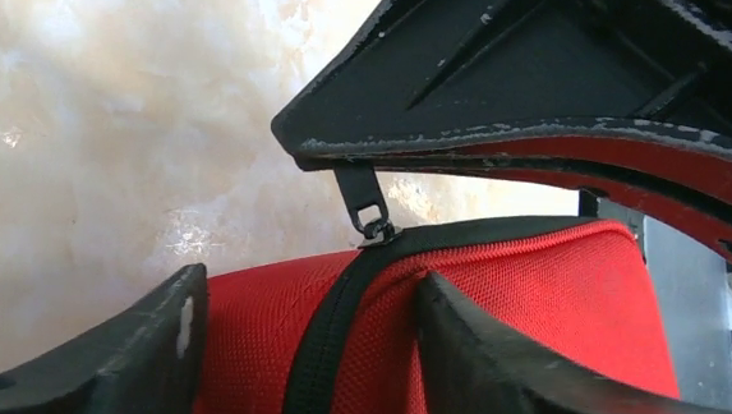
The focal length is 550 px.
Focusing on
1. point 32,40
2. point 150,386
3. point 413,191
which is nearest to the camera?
point 150,386

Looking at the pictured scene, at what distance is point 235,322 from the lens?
5.40 inches

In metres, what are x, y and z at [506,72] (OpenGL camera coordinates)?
(0.032, 0.031, -0.130)

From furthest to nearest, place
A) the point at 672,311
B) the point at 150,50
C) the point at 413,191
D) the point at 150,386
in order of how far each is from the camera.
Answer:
the point at 672,311
the point at 413,191
the point at 150,50
the point at 150,386

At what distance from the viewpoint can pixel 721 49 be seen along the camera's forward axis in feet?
0.344

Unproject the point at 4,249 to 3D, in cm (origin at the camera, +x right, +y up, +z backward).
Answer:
(-10.5, -1.2, -14.9)

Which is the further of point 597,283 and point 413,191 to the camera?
point 413,191

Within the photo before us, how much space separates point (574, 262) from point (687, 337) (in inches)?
23.90

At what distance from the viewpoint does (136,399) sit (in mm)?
71

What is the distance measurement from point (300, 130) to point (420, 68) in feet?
0.112

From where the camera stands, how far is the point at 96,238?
0.559 feet

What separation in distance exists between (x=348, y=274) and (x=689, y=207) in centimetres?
7.6

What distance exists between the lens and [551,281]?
18.5 cm

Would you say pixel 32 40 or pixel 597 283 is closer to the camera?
pixel 32 40

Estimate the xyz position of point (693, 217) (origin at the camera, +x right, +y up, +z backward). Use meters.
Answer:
(0.073, -0.002, -0.132)

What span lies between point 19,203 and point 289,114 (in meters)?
0.086

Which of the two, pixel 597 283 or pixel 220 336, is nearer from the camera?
pixel 220 336

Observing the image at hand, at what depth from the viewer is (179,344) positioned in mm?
94

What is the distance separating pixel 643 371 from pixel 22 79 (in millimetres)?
246

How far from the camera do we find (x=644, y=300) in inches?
9.46

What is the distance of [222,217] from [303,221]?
0.142 feet

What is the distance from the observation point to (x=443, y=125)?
0.131m

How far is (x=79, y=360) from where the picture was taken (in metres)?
0.080
